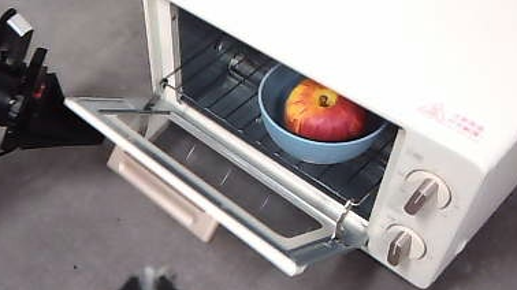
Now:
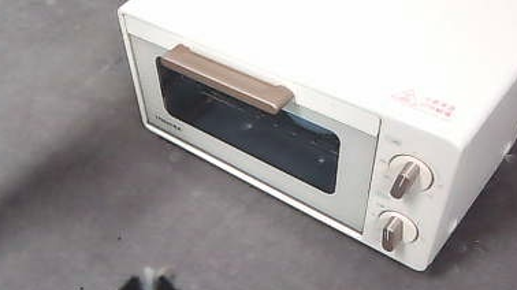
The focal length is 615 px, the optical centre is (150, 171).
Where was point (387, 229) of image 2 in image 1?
[395, 243]
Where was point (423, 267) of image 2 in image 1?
[425, 285]
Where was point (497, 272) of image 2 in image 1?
out of view
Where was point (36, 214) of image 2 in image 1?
[35, 185]
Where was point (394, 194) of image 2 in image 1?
[408, 210]
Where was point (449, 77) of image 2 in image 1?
[480, 95]
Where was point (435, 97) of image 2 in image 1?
[464, 115]
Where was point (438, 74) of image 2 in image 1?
[469, 91]
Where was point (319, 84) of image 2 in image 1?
[344, 87]
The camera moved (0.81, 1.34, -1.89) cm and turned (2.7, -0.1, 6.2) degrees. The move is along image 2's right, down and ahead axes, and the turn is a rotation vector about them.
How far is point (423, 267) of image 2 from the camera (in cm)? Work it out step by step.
Same point in image 1: (425, 285)
Lens distortion: small
Corrected for the turn = (425, 285) rotated by (-2.7, 0.1, -6.2) degrees = (441, 284)
Disparity in x = 441 − 423 = 18 px
Pixels from centre = 441 − 150 = 291 px
Depth = (focal length × move right − pixels from centre × move ahead) / disparity = (615 × 0.81 − 291 × (-1.89)) / 18 = (498.15 − (-549.99)) / 18 = 1048.14 / 18 = 58.2 cm
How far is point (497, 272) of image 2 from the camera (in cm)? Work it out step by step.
Same point in image 1: out of view, so can't triangulate
Depth by eye ≈ 60.6 cm
